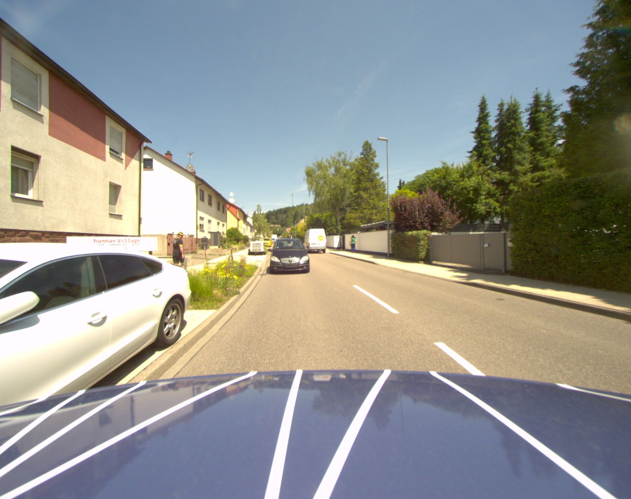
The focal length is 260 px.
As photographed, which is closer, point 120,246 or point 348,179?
point 120,246

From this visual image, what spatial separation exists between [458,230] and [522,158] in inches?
251

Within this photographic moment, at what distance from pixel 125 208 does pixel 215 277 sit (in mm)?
8386

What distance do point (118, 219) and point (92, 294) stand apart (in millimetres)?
12127

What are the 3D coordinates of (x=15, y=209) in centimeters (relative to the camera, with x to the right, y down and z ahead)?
(-871, -115, 697)

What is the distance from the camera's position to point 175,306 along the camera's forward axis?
137 inches

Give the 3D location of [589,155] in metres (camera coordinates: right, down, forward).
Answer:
(8.37, -2.88, 8.43)

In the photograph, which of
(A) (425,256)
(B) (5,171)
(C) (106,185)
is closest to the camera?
(B) (5,171)

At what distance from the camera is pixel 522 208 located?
331 inches

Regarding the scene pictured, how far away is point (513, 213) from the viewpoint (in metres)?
8.80

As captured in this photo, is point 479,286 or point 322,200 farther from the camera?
point 322,200

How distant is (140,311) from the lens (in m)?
2.77

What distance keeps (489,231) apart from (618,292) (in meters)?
14.2

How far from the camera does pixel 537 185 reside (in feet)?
59.6

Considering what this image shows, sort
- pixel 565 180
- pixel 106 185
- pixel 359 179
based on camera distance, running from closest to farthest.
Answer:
pixel 565 180, pixel 106 185, pixel 359 179

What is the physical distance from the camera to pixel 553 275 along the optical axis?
25.5ft

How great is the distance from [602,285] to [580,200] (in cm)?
209

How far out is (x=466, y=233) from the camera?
19.1 metres

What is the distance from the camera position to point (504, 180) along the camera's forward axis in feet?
61.1

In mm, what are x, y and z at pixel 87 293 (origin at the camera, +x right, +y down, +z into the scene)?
(-2084, 397, 2270)

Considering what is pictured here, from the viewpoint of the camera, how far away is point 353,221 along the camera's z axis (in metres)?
27.8

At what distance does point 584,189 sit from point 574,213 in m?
0.63

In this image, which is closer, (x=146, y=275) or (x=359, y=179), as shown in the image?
(x=146, y=275)
